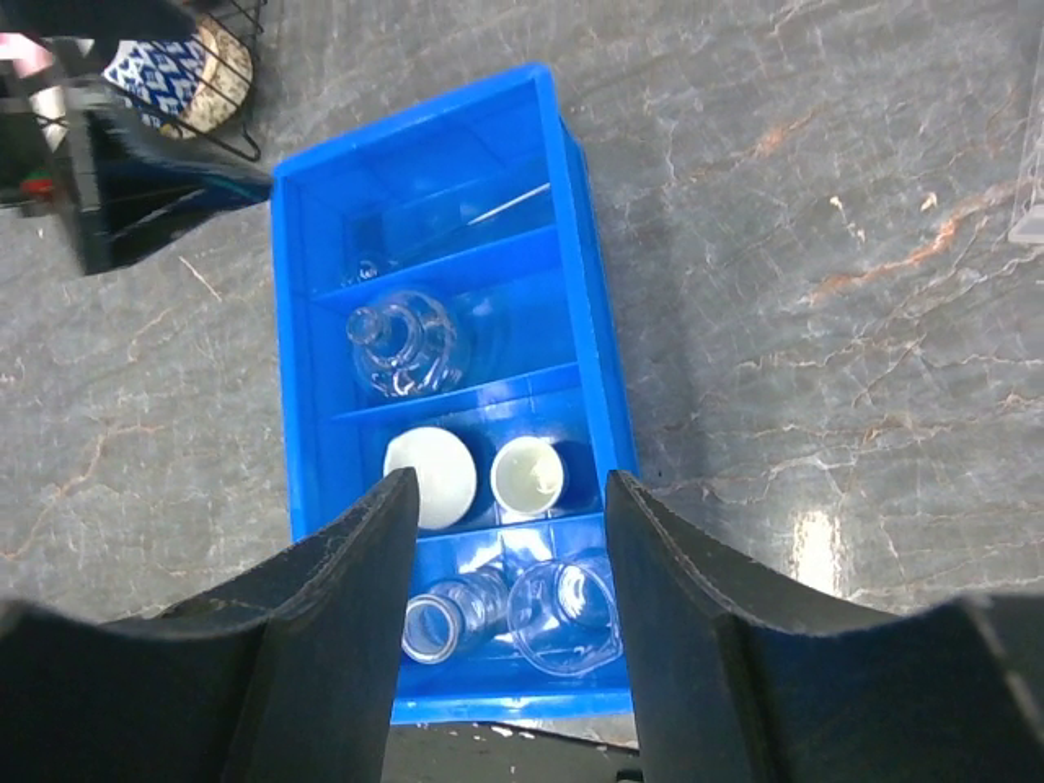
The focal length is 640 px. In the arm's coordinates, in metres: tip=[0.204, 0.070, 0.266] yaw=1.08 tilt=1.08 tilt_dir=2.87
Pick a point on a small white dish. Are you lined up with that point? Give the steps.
Small white dish: pixel (429, 449)
Where the gripper would land, going straight down: (671, 495)
Error right in the image ≈ -0.148 m
Error up in the image ≈ 0.031 m
Image right, in the arm's axes = (cos(yaw), sin(yaw)) = (cos(1.08), sin(1.08)) = (0.471, 0.882)
Image up, in the arm's axes = (-sin(yaw), cos(yaw)) = (-0.882, 0.471)
Move = error right × image right + error up × image up = -0.148 × (0.471, 0.882) + 0.031 × (-0.882, 0.471) = (-0.097, -0.116) m
Target = tip + move = (0.204, 0.070) + (-0.097, -0.116) = (0.107, -0.046) m
Length of the move = √((-0.097)² + (-0.116)²) = 0.151 m
Lined up (within 0.02 m)? 0.151 ≥ 0.02, so no
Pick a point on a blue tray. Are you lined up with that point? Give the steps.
Blue tray: pixel (376, 207)
Where the gripper would land, going straight down: (671, 495)
Error right in the image ≈ -0.201 m
Error up in the image ≈ 0.211 m
Image right, in the arm's axes = (cos(yaw), sin(yaw)) = (cos(1.08), sin(1.08)) = (0.471, 0.882)
Image up, in the arm's axes = (-sin(yaw), cos(yaw)) = (-0.882, 0.471)
Move = error right × image right + error up × image up = -0.201 × (0.471, 0.882) + 0.211 × (-0.882, 0.471) = (-0.281, -0.078) m
Target = tip + move = (0.204, 0.070) + (-0.281, -0.078) = (-0.077, -0.008) m
Length of the move = √((-0.281)² + (-0.078)²) = 0.292 m
Lined up (within 0.02 m)? 0.292 ≥ 0.02, so no
